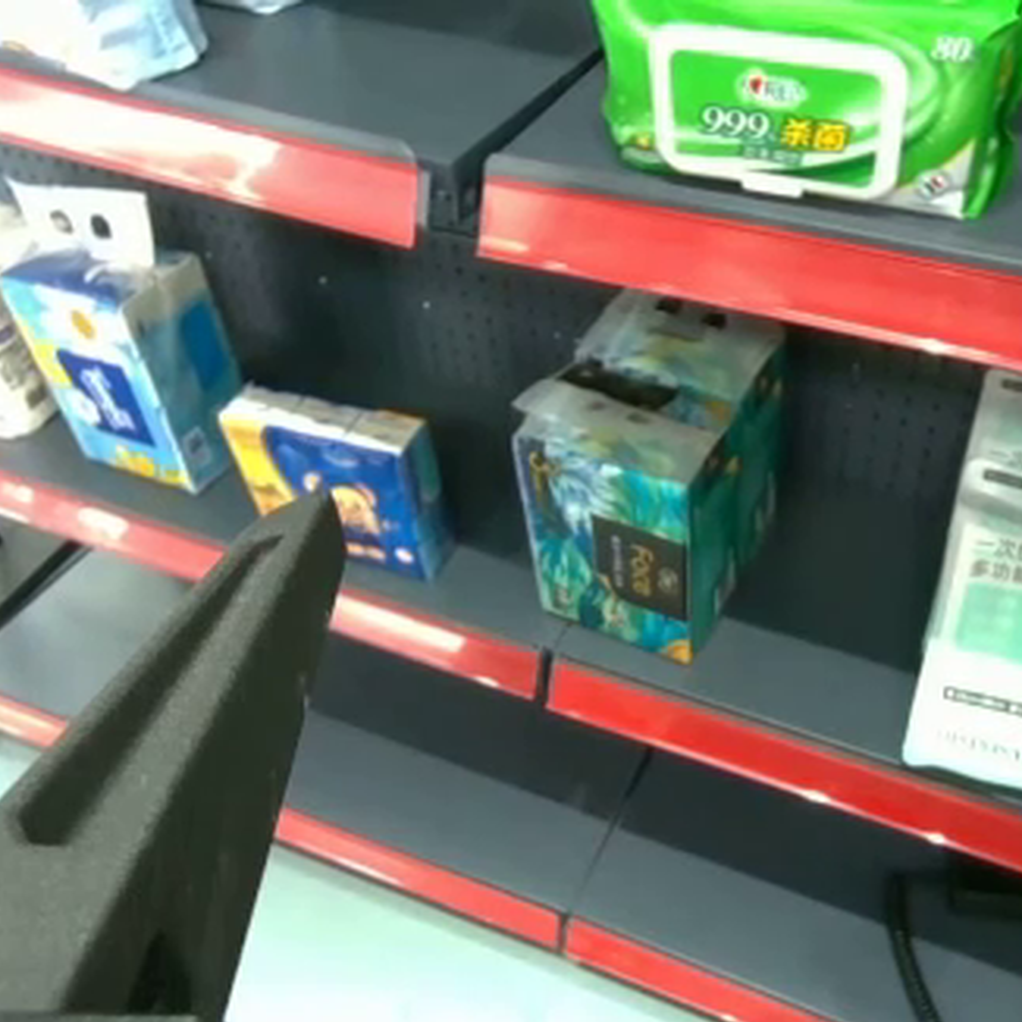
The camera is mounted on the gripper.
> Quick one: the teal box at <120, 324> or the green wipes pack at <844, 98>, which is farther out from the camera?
The teal box.
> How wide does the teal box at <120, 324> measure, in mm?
141 mm.
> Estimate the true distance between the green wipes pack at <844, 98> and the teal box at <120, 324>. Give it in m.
0.578 m.
